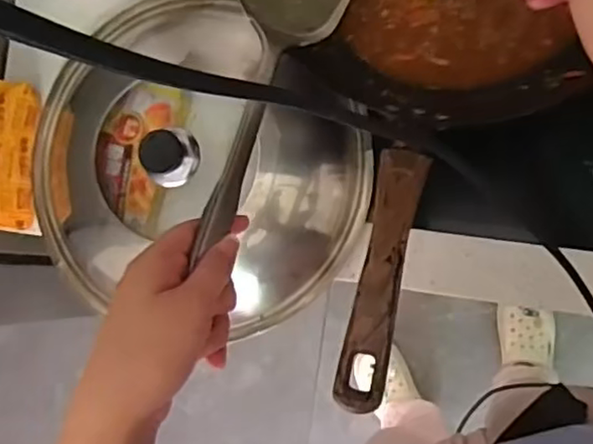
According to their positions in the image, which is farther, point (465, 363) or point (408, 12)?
point (465, 363)

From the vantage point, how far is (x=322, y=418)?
55.51 inches

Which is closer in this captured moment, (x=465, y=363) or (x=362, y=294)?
(x=362, y=294)

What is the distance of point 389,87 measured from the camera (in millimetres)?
505

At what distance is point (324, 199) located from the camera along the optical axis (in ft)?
2.060

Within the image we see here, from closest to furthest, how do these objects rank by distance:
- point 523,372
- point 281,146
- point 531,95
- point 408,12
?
point 531,95
point 408,12
point 281,146
point 523,372

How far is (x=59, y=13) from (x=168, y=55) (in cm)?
12.8

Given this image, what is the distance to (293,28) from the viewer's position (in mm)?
476

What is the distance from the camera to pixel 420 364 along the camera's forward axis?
1367 millimetres

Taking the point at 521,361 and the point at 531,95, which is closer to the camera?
the point at 531,95

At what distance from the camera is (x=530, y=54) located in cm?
49.9

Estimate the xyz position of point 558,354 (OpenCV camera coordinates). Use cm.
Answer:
(52.3, 26.6, 124.4)

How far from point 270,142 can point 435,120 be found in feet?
0.664

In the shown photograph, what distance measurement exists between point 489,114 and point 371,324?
179 mm

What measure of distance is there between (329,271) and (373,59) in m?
0.206

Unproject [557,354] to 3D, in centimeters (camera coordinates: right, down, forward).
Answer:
(52.2, 26.4, 124.4)

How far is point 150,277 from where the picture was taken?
32.9 centimetres

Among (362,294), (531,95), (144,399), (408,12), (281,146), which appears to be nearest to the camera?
(144,399)

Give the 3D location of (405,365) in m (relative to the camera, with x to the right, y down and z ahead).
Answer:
(0.238, 0.314, 1.375)

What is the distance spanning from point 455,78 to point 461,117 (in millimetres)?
56

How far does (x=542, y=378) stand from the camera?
4.062ft

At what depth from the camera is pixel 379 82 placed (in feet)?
1.670

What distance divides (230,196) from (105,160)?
0.988 feet
